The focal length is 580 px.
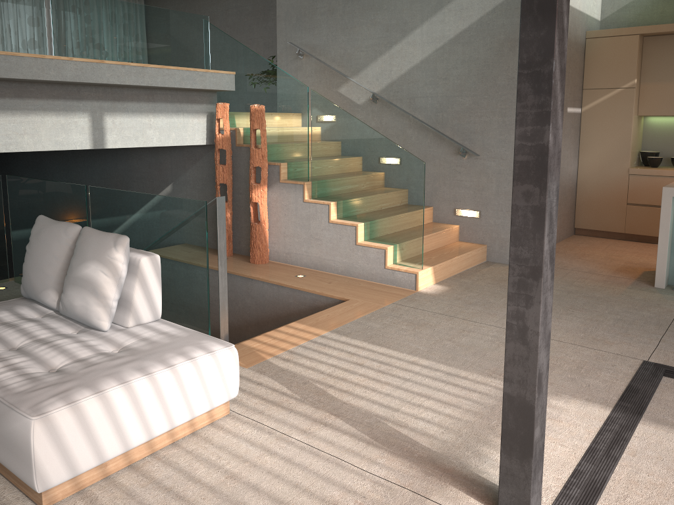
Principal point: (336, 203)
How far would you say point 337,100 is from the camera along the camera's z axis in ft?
23.4

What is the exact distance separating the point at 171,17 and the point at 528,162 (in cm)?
469

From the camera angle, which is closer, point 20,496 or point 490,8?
point 20,496

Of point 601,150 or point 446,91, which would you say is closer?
point 446,91

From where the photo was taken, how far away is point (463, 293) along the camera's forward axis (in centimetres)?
497

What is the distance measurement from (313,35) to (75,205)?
388 centimetres

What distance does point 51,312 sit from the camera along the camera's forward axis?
3305 mm

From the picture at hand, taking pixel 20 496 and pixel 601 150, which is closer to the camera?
pixel 20 496

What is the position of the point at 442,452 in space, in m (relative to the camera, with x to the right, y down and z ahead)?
(0.47, 1.11, 2.59)

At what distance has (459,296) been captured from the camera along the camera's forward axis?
16.1 ft

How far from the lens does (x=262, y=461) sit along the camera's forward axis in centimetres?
251

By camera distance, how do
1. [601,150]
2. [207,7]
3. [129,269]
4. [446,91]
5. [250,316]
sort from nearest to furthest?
[129,269]
[250,316]
[446,91]
[601,150]
[207,7]

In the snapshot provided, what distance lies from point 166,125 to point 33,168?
4.51 meters

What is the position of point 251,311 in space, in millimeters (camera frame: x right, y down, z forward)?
(-817, 1033, 5577)

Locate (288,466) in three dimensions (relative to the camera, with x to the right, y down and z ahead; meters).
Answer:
(-0.21, 1.12, 2.48)

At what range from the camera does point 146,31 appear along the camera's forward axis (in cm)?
551

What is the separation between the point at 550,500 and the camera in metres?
2.26

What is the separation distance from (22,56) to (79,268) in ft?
7.45

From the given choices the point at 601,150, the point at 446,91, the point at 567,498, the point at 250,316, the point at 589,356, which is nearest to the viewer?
the point at 567,498

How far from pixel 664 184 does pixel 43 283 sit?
6.59 meters

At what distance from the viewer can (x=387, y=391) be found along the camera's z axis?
3169 millimetres

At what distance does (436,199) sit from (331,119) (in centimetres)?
165

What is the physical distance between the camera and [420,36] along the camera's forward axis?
6.33 metres
